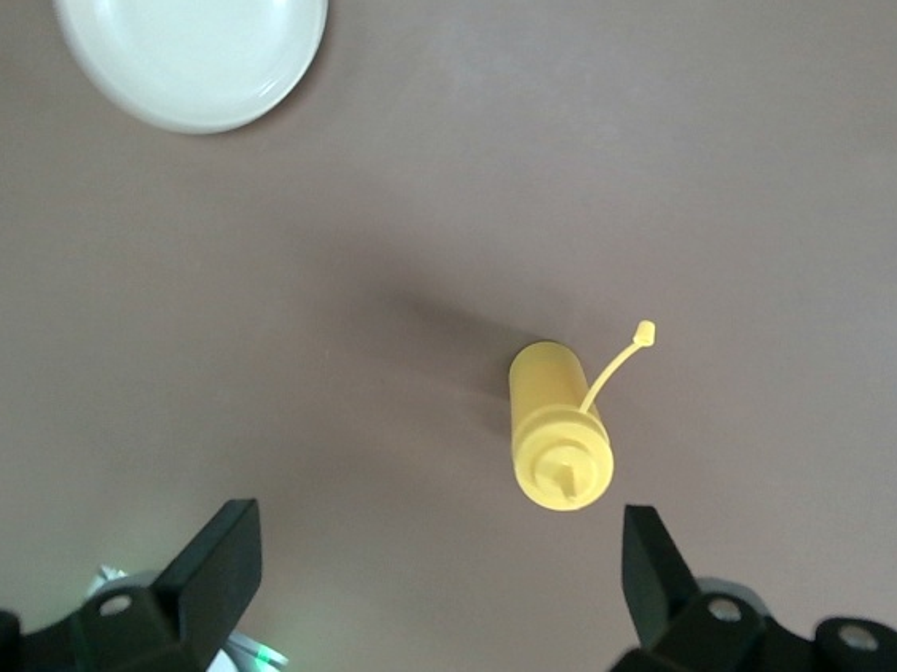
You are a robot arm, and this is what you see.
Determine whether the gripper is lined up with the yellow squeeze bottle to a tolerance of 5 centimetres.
no
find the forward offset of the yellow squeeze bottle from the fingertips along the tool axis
approx. 20.0 centimetres
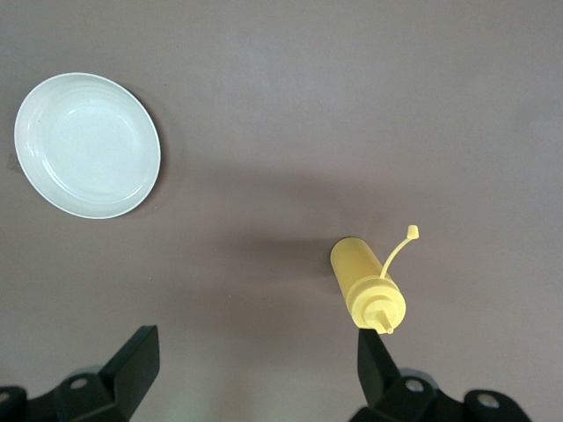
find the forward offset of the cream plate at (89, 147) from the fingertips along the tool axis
approx. 33.8 centimetres
